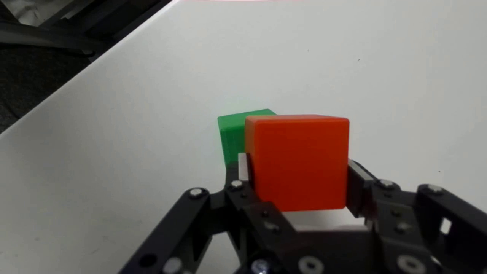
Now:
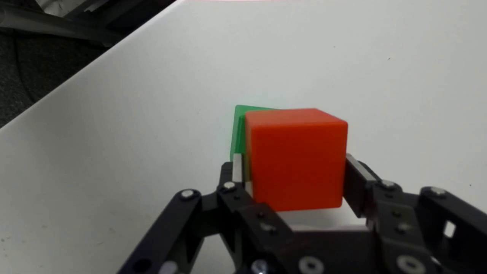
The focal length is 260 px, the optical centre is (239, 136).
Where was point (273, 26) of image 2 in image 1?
[251, 36]
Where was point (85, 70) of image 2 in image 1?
[72, 85]
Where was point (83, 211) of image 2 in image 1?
[76, 222]
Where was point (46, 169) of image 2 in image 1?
[37, 183]
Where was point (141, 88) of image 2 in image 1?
[128, 99]
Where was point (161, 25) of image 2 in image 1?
[144, 39]
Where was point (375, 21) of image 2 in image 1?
[344, 29]
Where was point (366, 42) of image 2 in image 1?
[337, 48]
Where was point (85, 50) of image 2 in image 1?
[64, 58]
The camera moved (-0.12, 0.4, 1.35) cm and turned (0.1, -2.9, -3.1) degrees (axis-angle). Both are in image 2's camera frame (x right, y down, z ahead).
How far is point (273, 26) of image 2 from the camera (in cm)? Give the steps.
Same point in image 1: (251, 36)
Lens distortion: small
Without the rotation = (251, 36) rotated by (-0.1, 2.9, 3.1) degrees = (270, 37)
Disparity in y = 37 - 26 = 11 px
Pixels from centre = 37 - 136 = -99 px
Depth = (focal length × move down - pixels from centre × move ahead) / disparity = (260 × 0.4 - (-99) × 1.35) / 11 = (104 - (-133.65)) / 11 = 237.65 / 11 = 21.6 cm
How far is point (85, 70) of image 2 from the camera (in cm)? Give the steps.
Same point in image 1: (72, 85)
Lens distortion: small
Without the rotation = (72, 85) rotated by (-0.1, 2.9, 3.1) degrees = (93, 79)
Disparity in y = 79 - 70 = 9 px, too small to triangulate
Depth ≈ 21.3 cm
